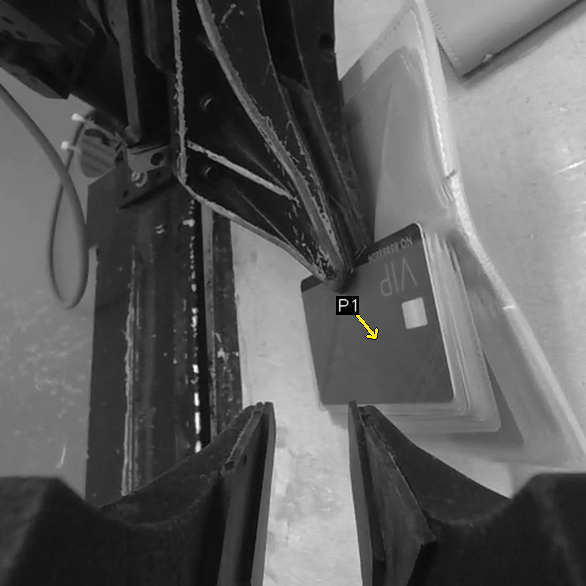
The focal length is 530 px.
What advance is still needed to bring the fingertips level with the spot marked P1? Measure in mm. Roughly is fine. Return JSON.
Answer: {"estimate_mm": 43}
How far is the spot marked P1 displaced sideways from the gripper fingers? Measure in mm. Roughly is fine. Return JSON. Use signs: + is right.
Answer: {"right_mm": 23}
